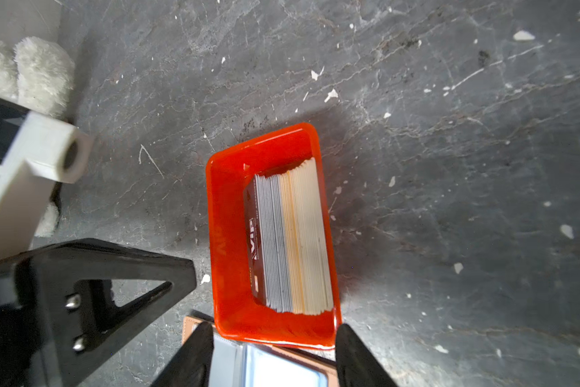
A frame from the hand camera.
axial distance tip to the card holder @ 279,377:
41 mm
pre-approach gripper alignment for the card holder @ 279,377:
Right 5 mm, down 107 mm
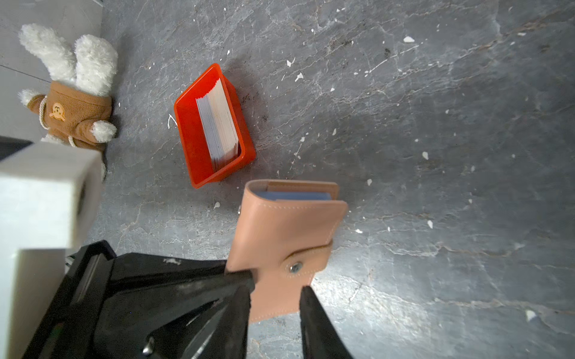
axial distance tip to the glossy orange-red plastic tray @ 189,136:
224 mm
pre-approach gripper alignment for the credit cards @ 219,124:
Left 66 mm, up 33 mm
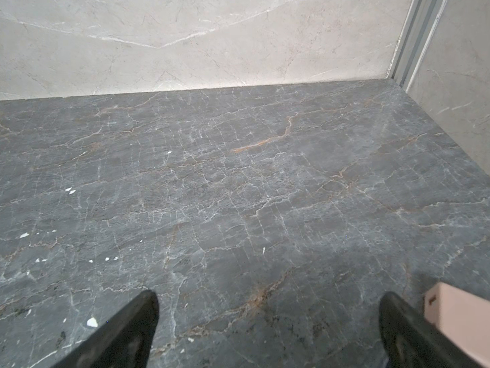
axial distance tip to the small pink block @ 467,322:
21 mm
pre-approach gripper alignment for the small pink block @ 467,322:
Right 121 mm, down 50 mm
